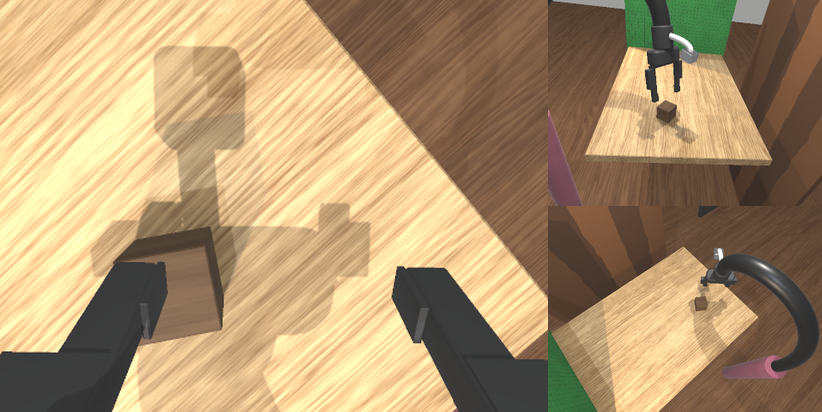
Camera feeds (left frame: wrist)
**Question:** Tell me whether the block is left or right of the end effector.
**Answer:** left

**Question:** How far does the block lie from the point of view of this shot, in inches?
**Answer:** 8.4 inches

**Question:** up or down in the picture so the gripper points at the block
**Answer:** down

